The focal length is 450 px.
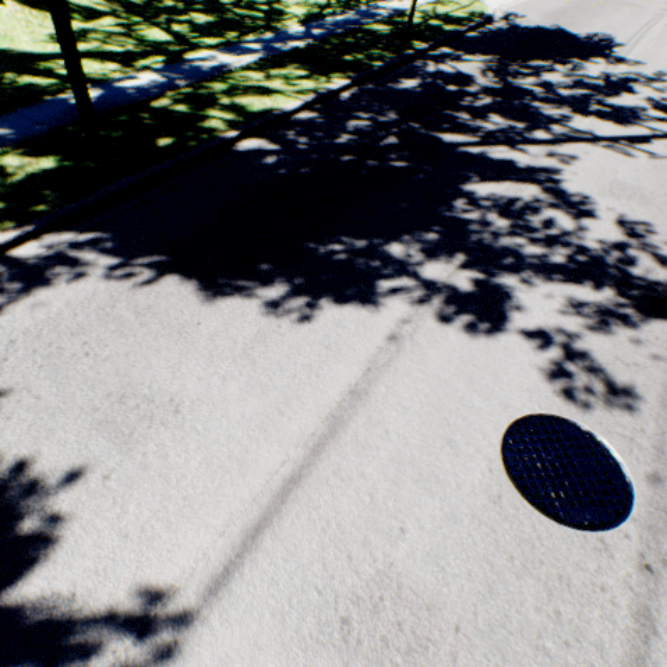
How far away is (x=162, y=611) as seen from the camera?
9.47 ft

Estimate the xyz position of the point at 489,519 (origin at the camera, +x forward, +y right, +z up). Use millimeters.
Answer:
(3705, 1269, -1543)

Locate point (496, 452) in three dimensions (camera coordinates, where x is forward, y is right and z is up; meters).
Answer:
(4.15, 1.47, -1.10)

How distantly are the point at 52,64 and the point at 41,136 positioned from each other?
343 cm

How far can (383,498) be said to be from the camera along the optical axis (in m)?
3.70

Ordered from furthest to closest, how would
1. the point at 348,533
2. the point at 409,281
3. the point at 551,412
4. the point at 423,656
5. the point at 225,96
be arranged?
the point at 225,96 > the point at 409,281 > the point at 551,412 > the point at 348,533 > the point at 423,656

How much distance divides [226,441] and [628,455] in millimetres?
3722

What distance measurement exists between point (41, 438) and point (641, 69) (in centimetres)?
1646

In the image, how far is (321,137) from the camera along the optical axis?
8264 mm

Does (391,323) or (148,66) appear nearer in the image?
(391,323)

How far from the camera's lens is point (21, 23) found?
10.0 meters

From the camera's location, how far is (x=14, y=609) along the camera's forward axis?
109 inches

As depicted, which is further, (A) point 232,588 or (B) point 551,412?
(B) point 551,412

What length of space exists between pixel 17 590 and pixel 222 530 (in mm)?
1442

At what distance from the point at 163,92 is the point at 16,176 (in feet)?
12.0

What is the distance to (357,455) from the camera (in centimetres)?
394

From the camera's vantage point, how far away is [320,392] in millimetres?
4350

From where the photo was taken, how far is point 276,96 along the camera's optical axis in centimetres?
900

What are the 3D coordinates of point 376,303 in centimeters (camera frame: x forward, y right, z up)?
(535, 48, 34)

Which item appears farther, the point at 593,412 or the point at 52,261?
the point at 52,261

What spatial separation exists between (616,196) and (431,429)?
611 centimetres

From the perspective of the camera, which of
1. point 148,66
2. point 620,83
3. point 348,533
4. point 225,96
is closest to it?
point 348,533

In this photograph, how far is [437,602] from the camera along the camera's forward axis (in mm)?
3217
